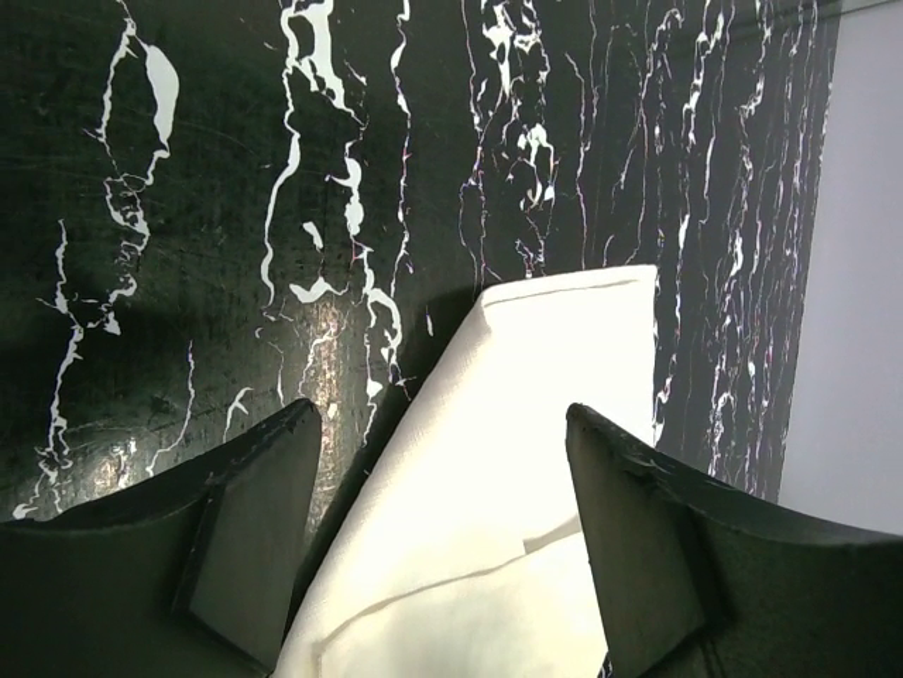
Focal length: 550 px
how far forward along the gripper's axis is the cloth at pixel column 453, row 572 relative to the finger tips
1.1 cm.

